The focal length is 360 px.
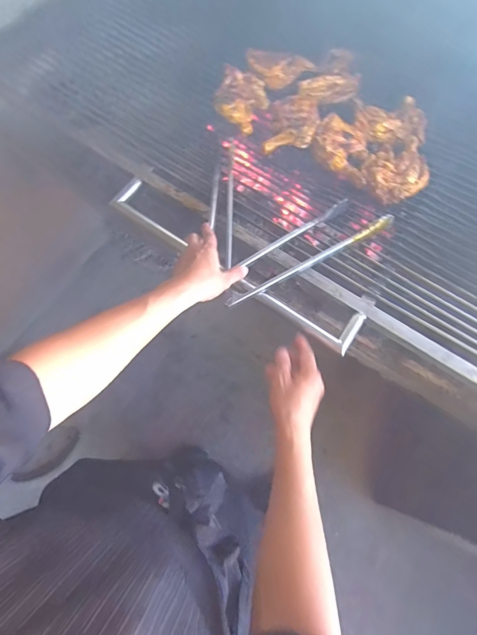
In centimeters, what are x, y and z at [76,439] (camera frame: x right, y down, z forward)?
(-63.9, 48.4, 140.9)

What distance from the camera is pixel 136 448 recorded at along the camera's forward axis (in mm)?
1428

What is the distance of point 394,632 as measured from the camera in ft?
3.985

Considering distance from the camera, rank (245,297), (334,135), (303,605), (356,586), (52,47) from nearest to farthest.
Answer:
(303,605), (245,297), (334,135), (52,47), (356,586)

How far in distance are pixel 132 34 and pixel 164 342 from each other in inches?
41.13

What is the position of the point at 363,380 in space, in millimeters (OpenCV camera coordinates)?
(496, 250, 1413)

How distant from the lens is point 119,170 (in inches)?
32.24

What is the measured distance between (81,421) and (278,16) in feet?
4.869

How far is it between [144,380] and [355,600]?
1111mm

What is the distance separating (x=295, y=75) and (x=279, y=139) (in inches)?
7.86

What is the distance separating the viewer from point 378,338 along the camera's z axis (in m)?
0.764

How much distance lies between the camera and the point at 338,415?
4.797ft

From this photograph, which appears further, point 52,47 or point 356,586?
point 356,586

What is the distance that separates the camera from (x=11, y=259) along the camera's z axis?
58.78 inches

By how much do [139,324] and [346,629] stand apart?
140.9 centimetres

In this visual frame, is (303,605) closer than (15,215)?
Yes

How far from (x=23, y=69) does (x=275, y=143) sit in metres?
0.692

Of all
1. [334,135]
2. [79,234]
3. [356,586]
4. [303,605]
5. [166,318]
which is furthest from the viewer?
[79,234]

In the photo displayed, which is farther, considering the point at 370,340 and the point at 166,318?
the point at 370,340

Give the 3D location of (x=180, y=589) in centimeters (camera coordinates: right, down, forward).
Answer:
(-5.0, 23.7, 31.1)

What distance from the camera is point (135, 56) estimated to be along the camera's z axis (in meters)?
0.956

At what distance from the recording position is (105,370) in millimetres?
429

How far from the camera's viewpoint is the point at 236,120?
743mm
